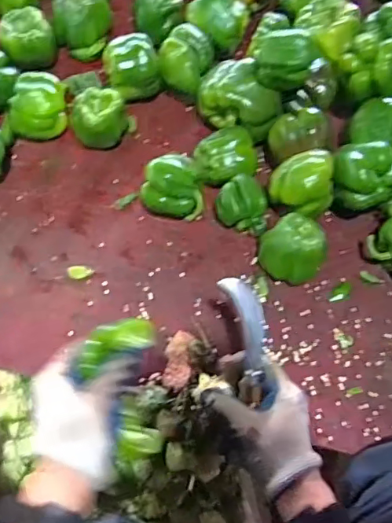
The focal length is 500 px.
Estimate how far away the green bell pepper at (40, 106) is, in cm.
66.0
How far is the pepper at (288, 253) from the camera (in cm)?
59.8
